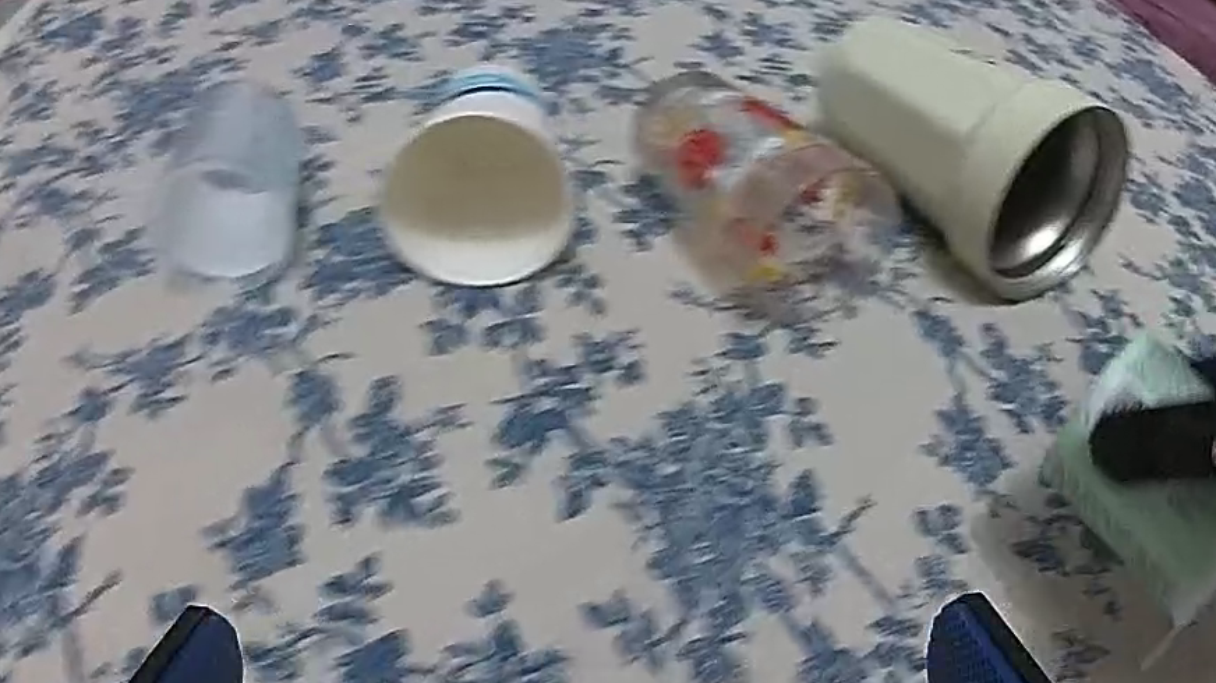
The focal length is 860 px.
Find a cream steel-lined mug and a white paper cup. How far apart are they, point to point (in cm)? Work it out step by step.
Cream steel-lined mug: pixel (988, 154), depth ≈ 28.7 cm
White paper cup: pixel (479, 181), depth ≈ 29.9 cm
Difference across the image ≈ 18.8 cm
Depth difference = 29.9 − 28.7 = 1.2 cm
Straight-line distance = √(difference across the image² + depth difference²) = √(18.8² + 1.2²) = 18.8 cm
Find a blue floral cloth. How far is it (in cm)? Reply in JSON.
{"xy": [451, 537], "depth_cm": 24.3}
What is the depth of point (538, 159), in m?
0.29
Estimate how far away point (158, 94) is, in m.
0.44
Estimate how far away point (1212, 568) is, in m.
0.16
